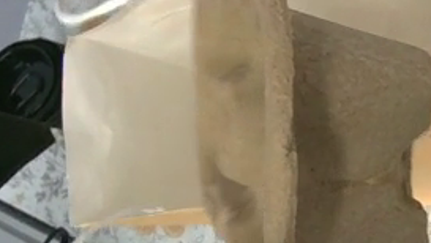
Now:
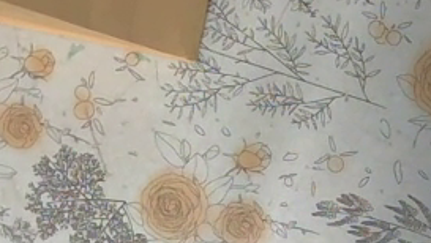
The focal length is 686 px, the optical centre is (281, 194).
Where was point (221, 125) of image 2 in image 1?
out of view
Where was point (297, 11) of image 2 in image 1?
out of view
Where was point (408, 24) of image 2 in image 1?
out of view
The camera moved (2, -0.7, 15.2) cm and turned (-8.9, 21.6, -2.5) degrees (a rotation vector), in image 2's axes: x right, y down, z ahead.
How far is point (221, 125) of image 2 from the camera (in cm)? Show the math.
Match in image 1: out of view, so can't triangulate
Depth ≈ 39.4 cm
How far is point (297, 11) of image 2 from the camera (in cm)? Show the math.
Match in image 1: out of view, so can't triangulate
Depth ≈ 38.2 cm
